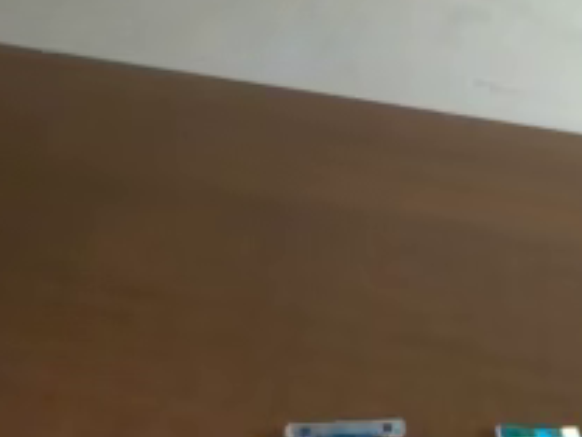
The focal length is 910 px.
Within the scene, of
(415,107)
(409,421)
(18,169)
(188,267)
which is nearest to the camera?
(409,421)

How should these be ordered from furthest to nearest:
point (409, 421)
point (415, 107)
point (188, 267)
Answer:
point (415, 107)
point (188, 267)
point (409, 421)

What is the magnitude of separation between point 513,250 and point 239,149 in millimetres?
189

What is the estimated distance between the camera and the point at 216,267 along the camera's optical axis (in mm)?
461

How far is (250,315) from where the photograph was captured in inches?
16.90

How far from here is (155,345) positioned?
40.8cm

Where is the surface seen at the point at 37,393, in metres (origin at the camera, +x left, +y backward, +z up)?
(0.100, -0.381, -0.070)

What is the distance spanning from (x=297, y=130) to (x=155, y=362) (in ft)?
0.808

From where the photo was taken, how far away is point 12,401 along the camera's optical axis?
37.8 centimetres

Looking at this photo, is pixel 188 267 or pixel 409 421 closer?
pixel 409 421

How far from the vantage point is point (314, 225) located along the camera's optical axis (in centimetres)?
49.8

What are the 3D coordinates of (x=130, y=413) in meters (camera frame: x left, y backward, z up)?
(0.063, -0.373, -0.077)

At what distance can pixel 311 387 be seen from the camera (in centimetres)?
38.4

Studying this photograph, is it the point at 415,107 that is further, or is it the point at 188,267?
the point at 415,107

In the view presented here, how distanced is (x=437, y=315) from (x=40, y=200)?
0.230m

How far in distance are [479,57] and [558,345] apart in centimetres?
26.1

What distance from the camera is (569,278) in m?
0.458

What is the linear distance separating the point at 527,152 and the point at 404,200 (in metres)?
0.112

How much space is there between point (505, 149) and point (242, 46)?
0.670ft

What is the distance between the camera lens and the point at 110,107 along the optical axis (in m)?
0.627

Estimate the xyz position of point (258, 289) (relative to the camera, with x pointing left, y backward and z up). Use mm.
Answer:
(14, -447, -34)

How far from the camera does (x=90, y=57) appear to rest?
70.1 centimetres
